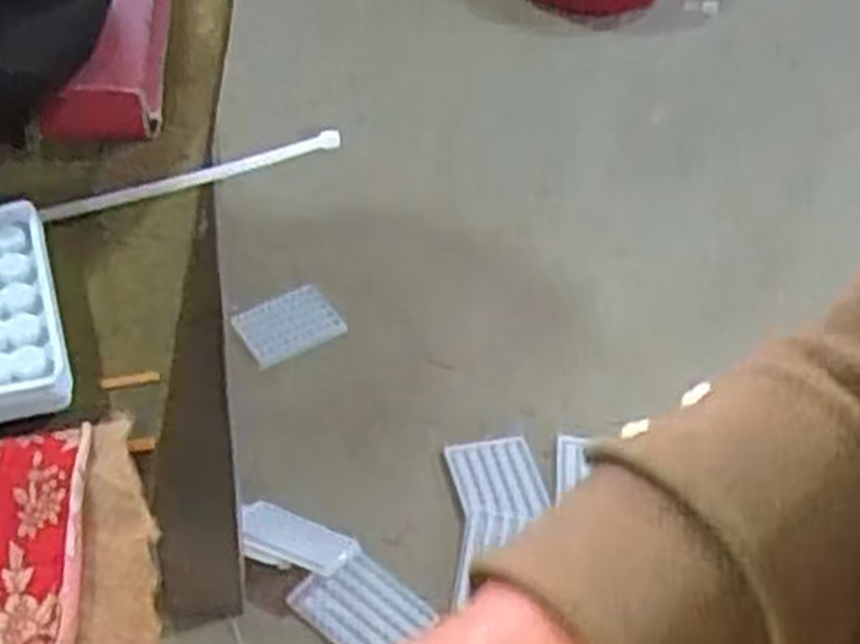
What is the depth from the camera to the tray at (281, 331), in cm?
136.4
